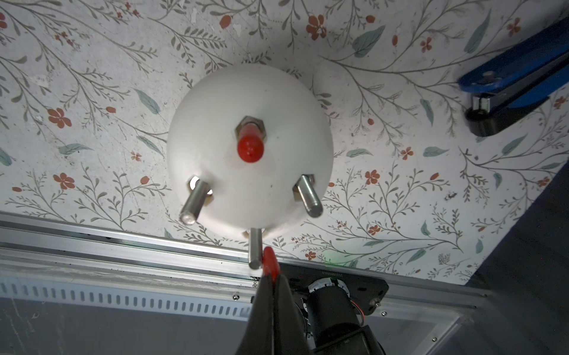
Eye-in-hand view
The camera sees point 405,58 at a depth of 19 cm.
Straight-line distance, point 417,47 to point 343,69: 7 cm.
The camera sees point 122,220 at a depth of 23 cm.
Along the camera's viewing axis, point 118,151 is 20 cm out.
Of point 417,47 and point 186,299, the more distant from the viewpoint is point 186,299.
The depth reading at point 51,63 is 17 cm.
